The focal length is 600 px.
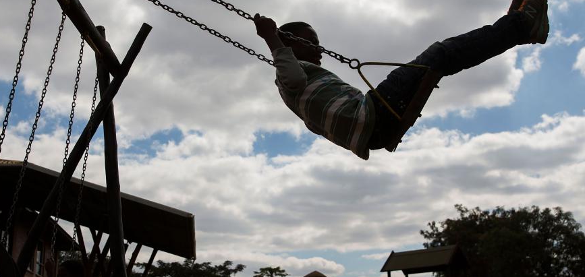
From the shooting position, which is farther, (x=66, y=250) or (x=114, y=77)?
(x=66, y=250)

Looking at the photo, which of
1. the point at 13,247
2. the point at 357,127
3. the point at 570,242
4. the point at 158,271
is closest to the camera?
the point at 357,127

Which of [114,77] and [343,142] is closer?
[343,142]

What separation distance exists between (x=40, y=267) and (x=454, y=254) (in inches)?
582

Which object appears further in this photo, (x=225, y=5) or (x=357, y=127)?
(x=225, y=5)

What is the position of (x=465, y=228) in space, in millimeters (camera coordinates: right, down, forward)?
(12527, 6503, 43227)

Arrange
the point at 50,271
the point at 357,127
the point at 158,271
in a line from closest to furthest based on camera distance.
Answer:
1. the point at 357,127
2. the point at 50,271
3. the point at 158,271

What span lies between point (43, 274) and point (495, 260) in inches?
828

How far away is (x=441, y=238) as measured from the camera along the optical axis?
45711 mm

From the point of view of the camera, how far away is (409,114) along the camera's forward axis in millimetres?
3732

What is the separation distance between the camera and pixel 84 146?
5.47 meters

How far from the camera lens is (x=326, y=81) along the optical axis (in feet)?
12.8

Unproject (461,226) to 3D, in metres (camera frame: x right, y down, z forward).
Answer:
(12.32, 6.40, 43.54)

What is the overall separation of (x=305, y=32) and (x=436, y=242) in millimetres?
44364

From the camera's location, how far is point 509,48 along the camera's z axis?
12.8ft

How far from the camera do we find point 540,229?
30585mm

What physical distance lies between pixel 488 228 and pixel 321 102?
135 feet

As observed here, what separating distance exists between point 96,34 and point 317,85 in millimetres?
2850

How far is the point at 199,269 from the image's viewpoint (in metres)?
51.7

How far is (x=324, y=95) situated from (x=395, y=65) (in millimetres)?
484

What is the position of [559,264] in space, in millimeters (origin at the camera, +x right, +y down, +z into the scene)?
(13134, 6201, 29182)

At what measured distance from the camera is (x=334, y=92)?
3821 millimetres

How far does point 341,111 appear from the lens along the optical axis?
3.70 m
